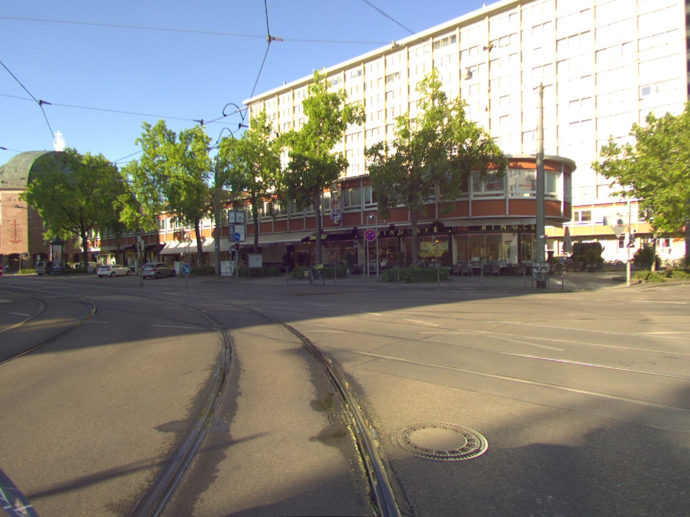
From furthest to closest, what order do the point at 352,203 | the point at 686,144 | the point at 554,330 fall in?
the point at 352,203
the point at 686,144
the point at 554,330

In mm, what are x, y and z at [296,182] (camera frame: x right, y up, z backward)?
(-3651, 5551, -31999)

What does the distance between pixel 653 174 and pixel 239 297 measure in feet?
87.7

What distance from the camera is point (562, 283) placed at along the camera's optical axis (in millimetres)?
25344

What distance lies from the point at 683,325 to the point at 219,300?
1487cm

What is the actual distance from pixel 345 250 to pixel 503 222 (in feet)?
57.5

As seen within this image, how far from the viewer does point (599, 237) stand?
185 ft

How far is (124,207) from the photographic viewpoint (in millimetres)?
58032

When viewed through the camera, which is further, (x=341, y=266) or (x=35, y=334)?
(x=341, y=266)

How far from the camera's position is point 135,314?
1317cm

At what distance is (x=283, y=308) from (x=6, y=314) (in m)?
9.35

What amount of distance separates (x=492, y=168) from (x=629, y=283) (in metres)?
10.4

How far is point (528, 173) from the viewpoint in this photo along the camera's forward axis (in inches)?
1167

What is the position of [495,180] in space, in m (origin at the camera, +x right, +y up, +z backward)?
(10.19, 5.13, -29.50)

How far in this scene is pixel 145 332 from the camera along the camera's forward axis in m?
9.55

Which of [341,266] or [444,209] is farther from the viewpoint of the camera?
[341,266]

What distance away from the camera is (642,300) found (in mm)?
15148

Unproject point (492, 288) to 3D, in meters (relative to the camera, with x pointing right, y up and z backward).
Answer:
(7.49, -1.47, -22.23)

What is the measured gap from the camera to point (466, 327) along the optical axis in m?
9.37

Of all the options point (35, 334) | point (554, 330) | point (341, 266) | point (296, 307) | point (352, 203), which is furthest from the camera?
point (341, 266)

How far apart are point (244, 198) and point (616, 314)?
3370 cm

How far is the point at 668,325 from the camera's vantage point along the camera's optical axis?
922cm

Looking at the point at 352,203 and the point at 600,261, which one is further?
the point at 600,261
